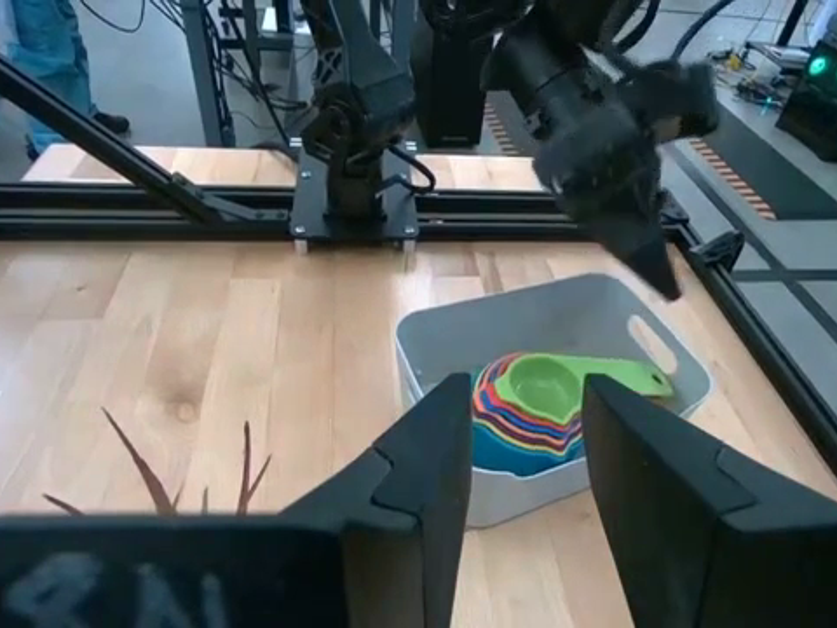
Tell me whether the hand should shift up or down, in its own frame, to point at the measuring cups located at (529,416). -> Down.
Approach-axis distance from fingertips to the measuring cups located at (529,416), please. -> 21.0 cm.
